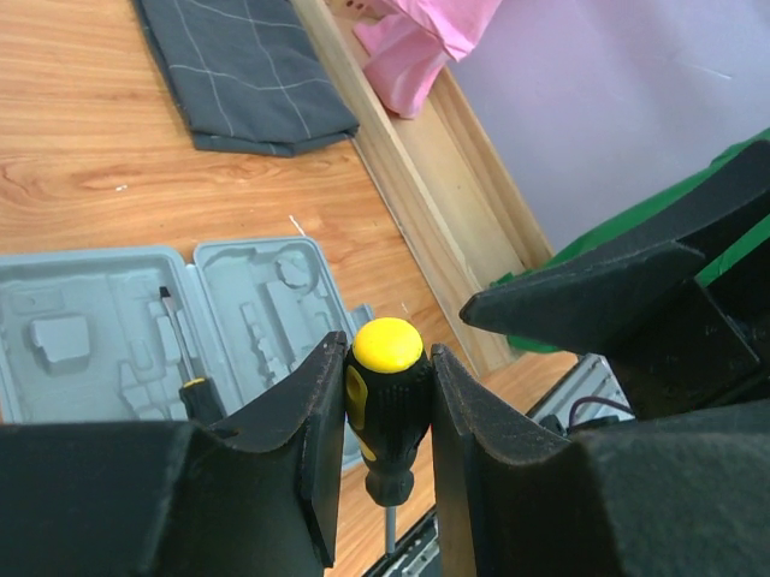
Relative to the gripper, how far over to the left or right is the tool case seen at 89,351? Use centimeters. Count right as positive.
-19.5

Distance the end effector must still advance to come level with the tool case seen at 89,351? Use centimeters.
7.6

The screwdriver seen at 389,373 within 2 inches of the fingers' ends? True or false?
True

